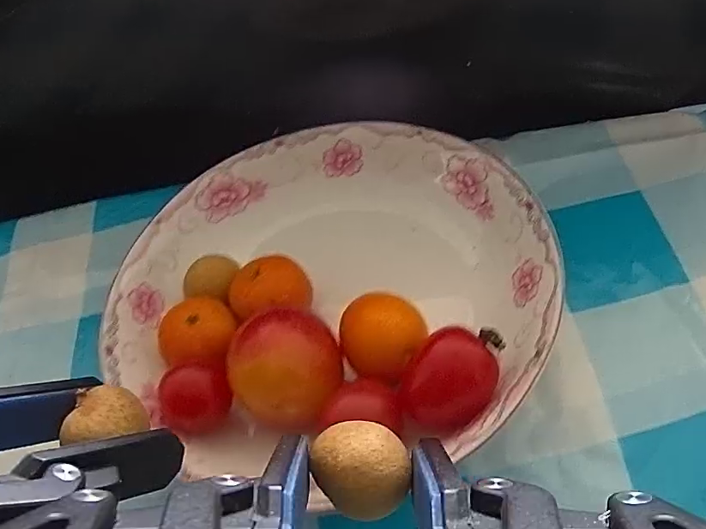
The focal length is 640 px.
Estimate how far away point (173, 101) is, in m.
0.30
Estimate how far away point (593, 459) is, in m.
0.21
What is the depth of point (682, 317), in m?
0.23
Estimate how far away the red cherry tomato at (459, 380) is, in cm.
20.8
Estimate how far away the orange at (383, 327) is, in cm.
22.6
